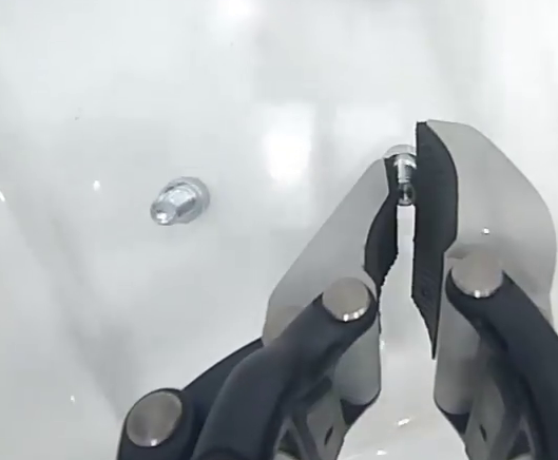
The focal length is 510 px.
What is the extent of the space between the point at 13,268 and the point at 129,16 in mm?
87

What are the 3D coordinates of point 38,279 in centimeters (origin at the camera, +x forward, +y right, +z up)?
(18.8, -7.4, -1.5)

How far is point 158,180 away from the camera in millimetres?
175

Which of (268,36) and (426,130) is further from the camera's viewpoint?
(268,36)

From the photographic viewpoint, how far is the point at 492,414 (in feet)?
0.26

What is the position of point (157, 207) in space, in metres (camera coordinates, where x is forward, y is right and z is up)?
(0.173, -0.037, 0.007)

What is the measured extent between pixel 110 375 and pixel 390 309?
0.306ft

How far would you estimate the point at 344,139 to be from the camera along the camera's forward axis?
16.3cm

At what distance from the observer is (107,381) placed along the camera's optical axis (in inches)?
7.72

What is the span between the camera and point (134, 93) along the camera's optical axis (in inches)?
6.60

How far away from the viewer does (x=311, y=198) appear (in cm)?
17.0

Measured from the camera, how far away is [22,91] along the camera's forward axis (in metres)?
0.17

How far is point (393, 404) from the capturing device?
0.617 ft

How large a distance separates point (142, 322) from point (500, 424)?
0.14m

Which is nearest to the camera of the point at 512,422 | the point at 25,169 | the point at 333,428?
the point at 512,422

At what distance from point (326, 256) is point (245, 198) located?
78mm

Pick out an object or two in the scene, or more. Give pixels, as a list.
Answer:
- small bolt (397, 159)

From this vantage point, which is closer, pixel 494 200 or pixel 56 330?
pixel 494 200
